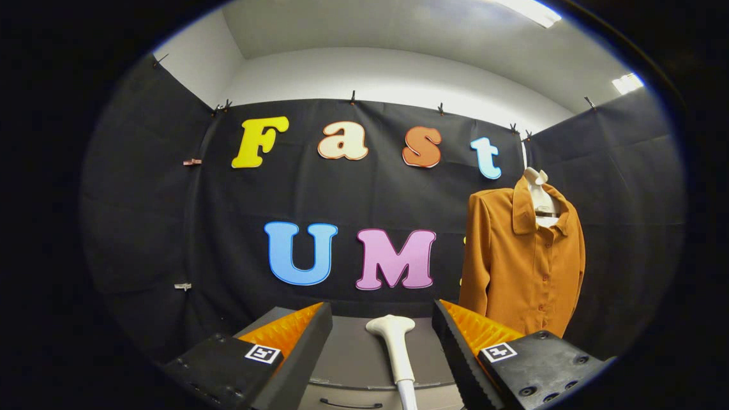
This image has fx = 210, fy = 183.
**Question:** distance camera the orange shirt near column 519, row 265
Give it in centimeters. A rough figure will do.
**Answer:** About 36 cm.

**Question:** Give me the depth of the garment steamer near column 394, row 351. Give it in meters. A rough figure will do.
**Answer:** About 0.28 m.

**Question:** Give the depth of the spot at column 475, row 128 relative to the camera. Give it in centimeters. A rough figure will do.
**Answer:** About 111 cm.

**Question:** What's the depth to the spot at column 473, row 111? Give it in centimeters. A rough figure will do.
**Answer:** About 119 cm.

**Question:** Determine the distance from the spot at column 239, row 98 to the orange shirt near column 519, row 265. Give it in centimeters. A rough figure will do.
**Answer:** About 195 cm.

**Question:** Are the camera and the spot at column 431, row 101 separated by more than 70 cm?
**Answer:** Yes.

